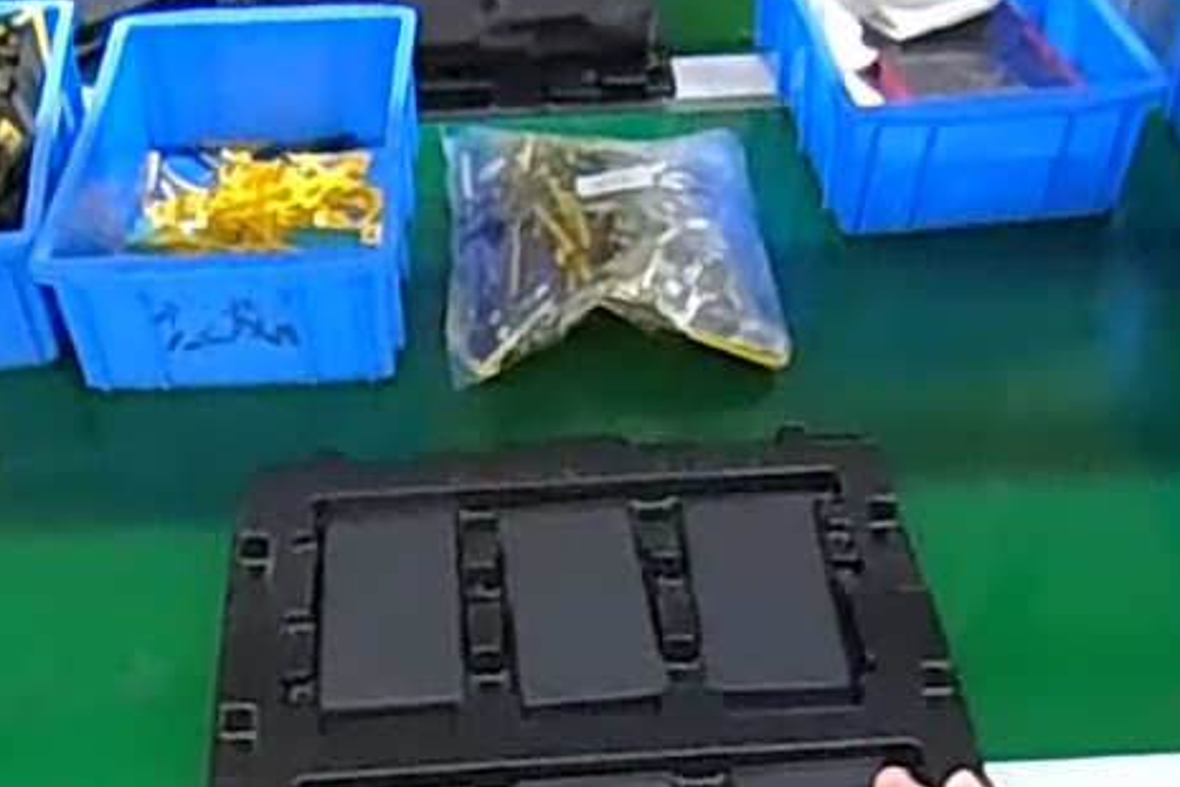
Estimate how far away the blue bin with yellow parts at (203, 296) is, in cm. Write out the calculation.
Opposite edges: (225, 9), (225, 387)
Physical span: about 16.2 cm
Apparent span = 387 - 9 = 378 px
Focal length: about 1570 px
Depth = focal length * physical span / apparent span = 1570 * 16.2 / 378 = 67.3 cm
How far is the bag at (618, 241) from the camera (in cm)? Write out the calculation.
Opposite edges: (445, 326), (788, 326)
Physical span: about 14.2 cm
Apparent span = 788 - 445 = 343 px
Depth = focal length * physical span / apparent span = 1570 * 14.2 / 343 = 65.0 cm
